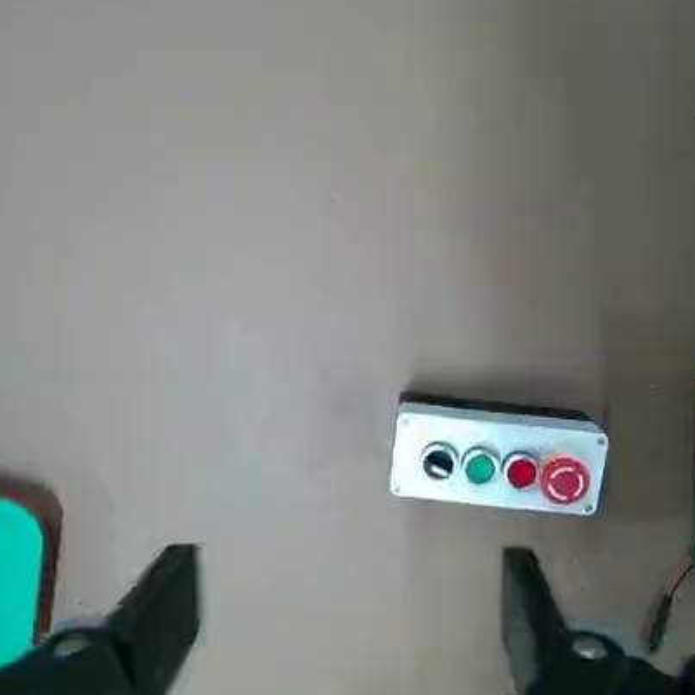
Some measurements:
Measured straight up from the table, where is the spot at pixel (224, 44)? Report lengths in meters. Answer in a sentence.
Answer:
The spot at pixel (224, 44) is 0.000 meters above the table.
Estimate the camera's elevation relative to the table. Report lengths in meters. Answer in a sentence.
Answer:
The lens's height over the table is 0.582 meters.
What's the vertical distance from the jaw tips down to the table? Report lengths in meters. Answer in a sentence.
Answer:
The tool tip's height over the table is 0.440 meters.
